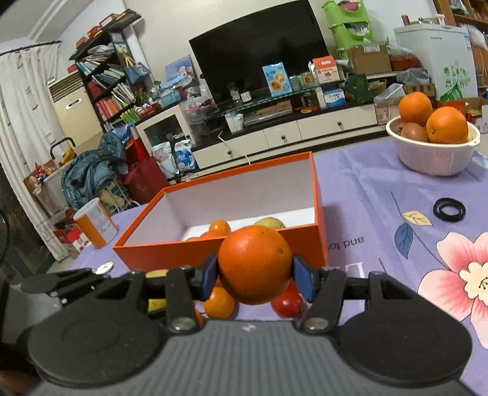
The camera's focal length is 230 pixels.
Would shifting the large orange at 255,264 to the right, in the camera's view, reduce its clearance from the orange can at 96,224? No.
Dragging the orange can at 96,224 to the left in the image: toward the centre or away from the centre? Away from the centre.
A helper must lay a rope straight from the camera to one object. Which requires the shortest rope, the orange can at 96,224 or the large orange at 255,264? The large orange.
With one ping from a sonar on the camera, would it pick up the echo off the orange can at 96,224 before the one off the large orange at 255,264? No.
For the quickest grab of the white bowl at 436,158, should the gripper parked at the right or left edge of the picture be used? Right.
